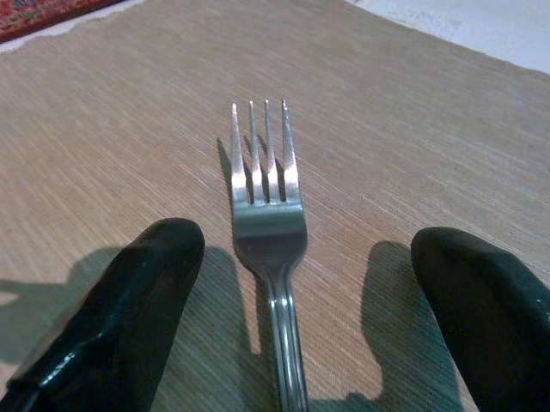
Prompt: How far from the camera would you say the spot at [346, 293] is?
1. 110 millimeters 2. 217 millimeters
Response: 1. 110 millimeters

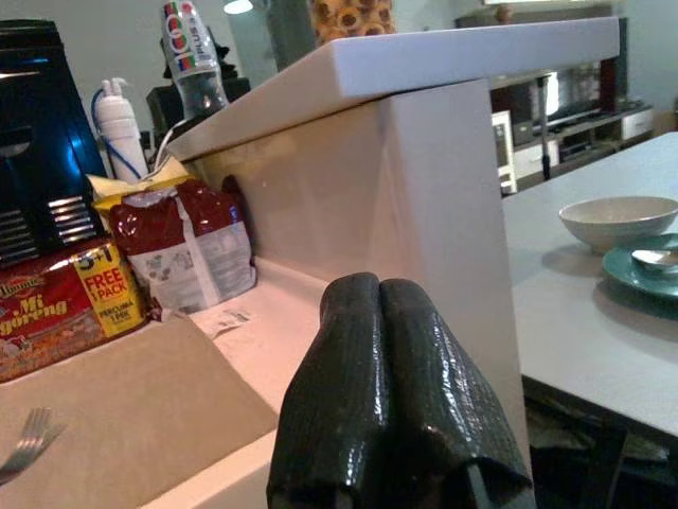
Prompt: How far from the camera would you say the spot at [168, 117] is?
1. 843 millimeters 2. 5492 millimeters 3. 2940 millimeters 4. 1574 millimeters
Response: 1. 843 millimeters

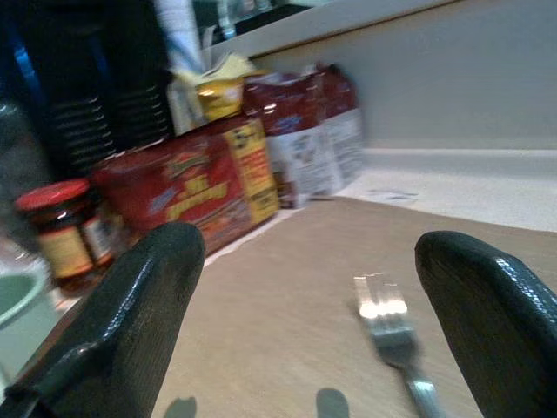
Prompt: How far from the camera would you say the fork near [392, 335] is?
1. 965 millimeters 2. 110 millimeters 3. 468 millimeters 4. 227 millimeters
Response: 4. 227 millimeters

